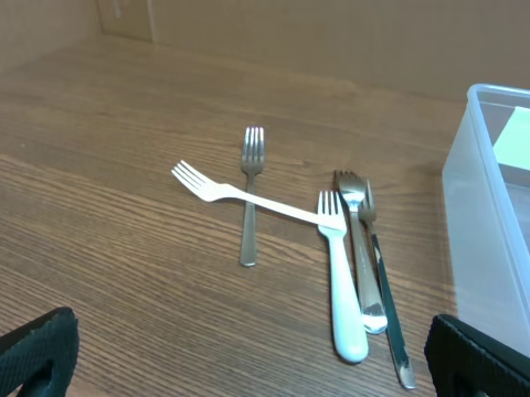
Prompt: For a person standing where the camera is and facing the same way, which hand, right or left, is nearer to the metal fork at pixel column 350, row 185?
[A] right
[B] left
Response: [A] right

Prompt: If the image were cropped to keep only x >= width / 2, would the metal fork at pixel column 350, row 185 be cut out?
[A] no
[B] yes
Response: [A] no

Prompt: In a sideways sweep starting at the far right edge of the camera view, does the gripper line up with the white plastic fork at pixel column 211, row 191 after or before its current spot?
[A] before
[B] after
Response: [B] after

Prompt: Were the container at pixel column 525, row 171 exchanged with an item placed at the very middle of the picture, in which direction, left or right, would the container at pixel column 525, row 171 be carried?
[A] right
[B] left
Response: [B] left

